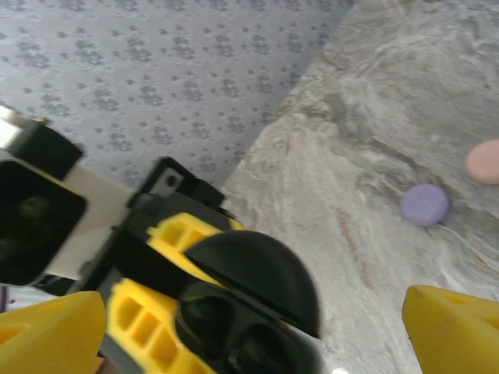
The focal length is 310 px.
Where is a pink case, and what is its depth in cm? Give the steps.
Location: (485, 160)
Endpoints: (482, 142), (482, 182)
Span in pixels = 182 - 142 = 40 px
Actual span: about 4.4 cm
Depth = focal length * actual span / span in pixels = 310 * 4.4 / 40 = 34.1 cm
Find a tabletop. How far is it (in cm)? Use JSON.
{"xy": [352, 117], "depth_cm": 50.7}
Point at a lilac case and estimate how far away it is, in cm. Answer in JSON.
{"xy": [425, 204], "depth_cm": 33.6}
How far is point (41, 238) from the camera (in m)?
0.114
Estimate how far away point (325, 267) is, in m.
0.415
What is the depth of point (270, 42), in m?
0.684
